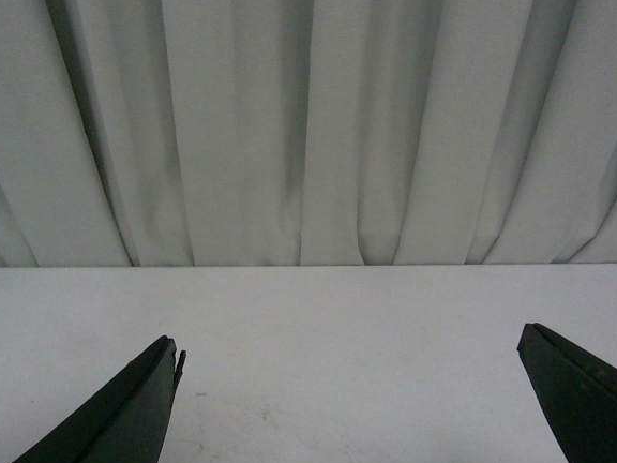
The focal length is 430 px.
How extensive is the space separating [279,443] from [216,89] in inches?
13.12

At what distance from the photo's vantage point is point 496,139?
0.469 meters

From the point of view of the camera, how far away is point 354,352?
17.56 inches

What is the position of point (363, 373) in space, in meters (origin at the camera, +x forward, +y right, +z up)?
(0.421, 0.055, -0.141)

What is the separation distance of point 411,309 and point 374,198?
0.455 feet

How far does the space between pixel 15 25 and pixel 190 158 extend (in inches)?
7.67

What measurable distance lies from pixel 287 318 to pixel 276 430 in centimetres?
14.6

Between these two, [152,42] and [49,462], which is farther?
[152,42]

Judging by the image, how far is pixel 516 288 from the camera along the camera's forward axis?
54.5cm

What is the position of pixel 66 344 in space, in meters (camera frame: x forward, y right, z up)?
(0.449, -0.262, -0.123)

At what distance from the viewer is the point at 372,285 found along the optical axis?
1.792 ft

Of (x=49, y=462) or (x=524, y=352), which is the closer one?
(x=49, y=462)

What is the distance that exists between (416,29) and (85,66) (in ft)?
1.084

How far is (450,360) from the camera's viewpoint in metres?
0.438

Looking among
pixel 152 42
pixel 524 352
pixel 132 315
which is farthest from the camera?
pixel 132 315

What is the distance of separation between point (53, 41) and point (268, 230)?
0.983ft

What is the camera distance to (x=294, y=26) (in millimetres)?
410

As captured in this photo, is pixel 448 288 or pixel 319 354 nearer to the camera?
pixel 319 354

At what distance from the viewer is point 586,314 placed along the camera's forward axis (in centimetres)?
50.5

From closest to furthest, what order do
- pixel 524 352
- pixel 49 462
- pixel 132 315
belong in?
pixel 49 462
pixel 524 352
pixel 132 315

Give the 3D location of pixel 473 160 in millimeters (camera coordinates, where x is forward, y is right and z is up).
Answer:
(469, 180, 77)

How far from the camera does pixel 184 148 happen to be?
18.07 inches

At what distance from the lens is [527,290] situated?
1.782 feet
